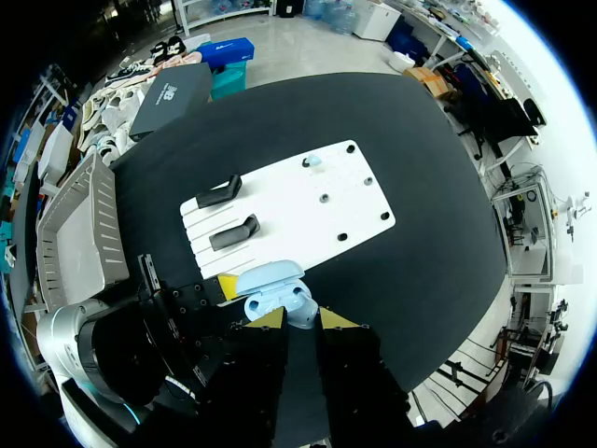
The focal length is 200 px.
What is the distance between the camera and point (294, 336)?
0.259 m

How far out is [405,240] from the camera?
29.9 centimetres

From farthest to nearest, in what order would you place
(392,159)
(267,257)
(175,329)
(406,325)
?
1. (392,159)
2. (406,325)
3. (267,257)
4. (175,329)

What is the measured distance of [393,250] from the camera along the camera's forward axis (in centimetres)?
29.4

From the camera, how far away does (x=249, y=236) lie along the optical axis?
244 mm

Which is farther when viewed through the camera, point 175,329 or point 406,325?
point 406,325

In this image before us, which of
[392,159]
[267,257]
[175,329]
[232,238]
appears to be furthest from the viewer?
[392,159]

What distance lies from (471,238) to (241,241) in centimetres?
47.8

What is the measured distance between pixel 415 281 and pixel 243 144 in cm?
36.9

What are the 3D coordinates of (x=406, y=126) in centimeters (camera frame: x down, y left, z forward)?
(-23.3, -22.3, 33.5)

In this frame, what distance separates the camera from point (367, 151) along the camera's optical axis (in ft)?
1.015

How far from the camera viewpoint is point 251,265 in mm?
255

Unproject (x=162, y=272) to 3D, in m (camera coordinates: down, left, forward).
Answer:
(0.057, 0.213, 0.242)

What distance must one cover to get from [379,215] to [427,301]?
0.191 metres

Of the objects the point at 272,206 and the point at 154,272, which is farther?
the point at 272,206

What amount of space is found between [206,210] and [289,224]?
0.121 meters

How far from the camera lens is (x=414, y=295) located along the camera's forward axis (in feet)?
0.964

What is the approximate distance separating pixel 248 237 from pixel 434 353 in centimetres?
42.7

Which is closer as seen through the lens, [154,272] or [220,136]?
[154,272]

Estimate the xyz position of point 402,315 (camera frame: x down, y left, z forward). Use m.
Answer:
(0.138, -0.171, 0.287)

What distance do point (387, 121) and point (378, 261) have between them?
0.282 metres

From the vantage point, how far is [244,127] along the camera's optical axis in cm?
28.6

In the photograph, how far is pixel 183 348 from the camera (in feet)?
0.393
